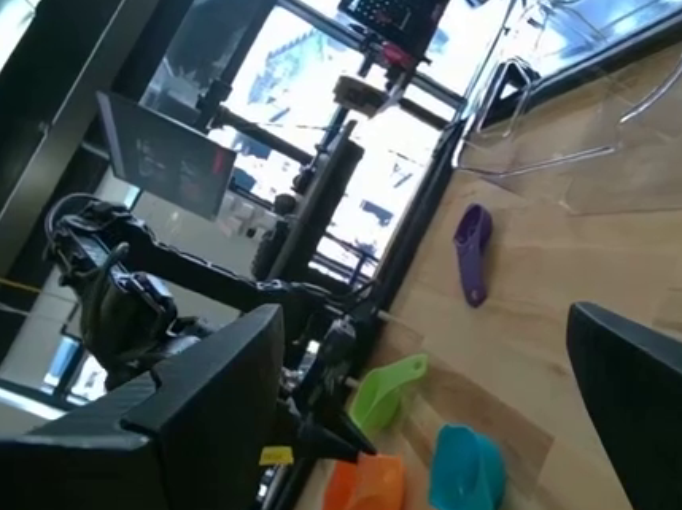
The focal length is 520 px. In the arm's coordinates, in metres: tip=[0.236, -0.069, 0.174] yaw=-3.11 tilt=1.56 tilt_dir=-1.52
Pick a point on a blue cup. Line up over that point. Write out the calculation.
Blue cup: pixel (484, 475)
Where the gripper would land: right of the picture
Error right in the picture ≈ -0.158 m
Error up in the picture ≈ 0.162 m
Picture right, in the arm's axes = (cos(yaw), sin(yaw)) = (cos(-3.11), sin(-3.11)) = (-1.000, -0.032)
Picture up, in the arm's axes = (-sin(yaw), cos(yaw)) = (0.032, -1.000)
Move = error right × picture right + error up × picture up = -0.158 × (-1.000, -0.032) + 0.162 × (0.032, -1.000) = (0.163, -0.157) m
New position = tip + move = (0.236, -0.069) + (0.163, -0.157) = (0.399, -0.226) m
Length of the move = √(0.163² + (-0.157)²) = 0.226 m
Lined up before moving (within 0.02 m)? 0.226 ≥ 0.02, so no
